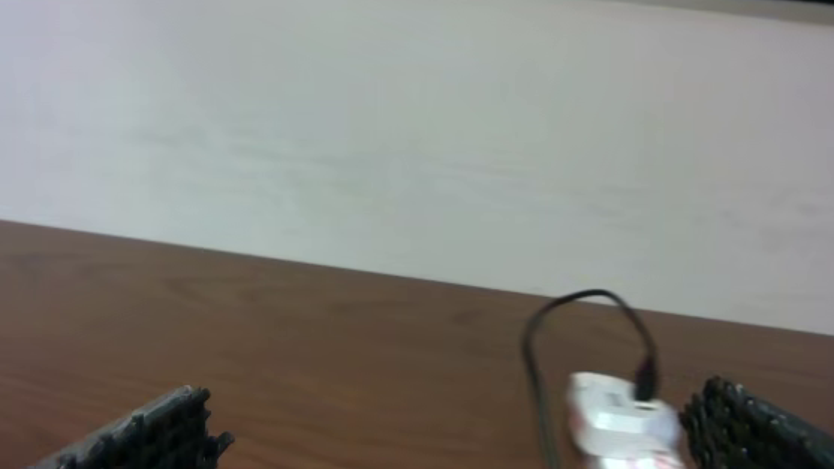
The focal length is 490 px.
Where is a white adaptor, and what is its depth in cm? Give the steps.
Pixel: (625, 429)
Opposite edges: (588, 466), (677, 438)
Size in the image = sqrt((677 - 588)^2 + (466 - 438)^2) = 93 px
Physical size: about 6.7 cm
Depth = focal length * physical size / size in the image = 490 * 6.7 / 93 = 35.3 cm
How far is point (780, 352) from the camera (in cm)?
56.3
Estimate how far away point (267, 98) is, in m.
0.57
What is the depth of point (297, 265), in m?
0.65
